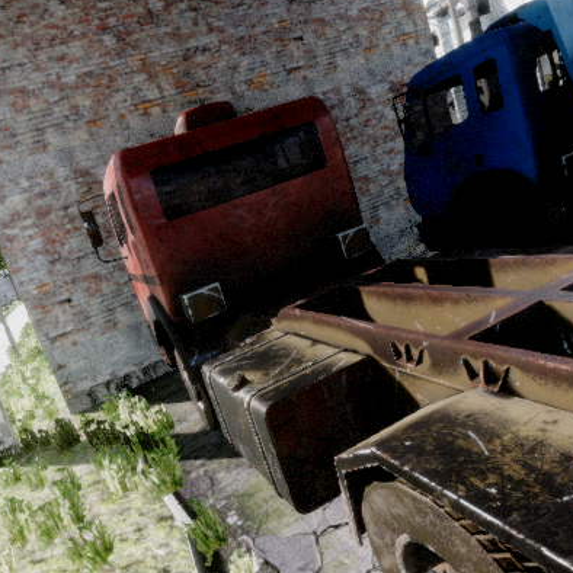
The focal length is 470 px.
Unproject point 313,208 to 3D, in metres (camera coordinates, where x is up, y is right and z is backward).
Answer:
(0.98, 0.29, -6.01)

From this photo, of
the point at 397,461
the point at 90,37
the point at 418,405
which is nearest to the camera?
the point at 397,461

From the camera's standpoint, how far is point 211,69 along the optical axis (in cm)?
928

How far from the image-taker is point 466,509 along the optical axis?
69.9 inches

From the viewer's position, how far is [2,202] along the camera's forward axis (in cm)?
760

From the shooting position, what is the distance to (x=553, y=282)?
3.02 metres

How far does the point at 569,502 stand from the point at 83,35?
9.57m

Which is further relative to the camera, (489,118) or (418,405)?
(489,118)

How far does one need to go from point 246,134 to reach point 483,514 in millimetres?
4815

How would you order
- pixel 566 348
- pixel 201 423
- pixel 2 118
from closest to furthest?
pixel 566 348
pixel 201 423
pixel 2 118

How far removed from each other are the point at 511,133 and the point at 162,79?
6096mm

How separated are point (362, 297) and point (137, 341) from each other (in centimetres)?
584

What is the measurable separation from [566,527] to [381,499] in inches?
39.8

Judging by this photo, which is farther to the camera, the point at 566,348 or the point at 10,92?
the point at 10,92

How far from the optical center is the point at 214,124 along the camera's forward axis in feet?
18.0

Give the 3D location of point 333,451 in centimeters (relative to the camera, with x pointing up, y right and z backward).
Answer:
(-111, 29, -319)

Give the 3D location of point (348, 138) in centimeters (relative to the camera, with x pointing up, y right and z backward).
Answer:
(330, 129, -1081)

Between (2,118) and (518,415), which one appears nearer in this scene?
(518,415)

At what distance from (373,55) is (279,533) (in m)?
10.3

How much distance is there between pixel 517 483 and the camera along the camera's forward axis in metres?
1.80

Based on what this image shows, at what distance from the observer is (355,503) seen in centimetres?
281

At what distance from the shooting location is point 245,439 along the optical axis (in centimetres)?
357

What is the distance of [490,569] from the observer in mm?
1861
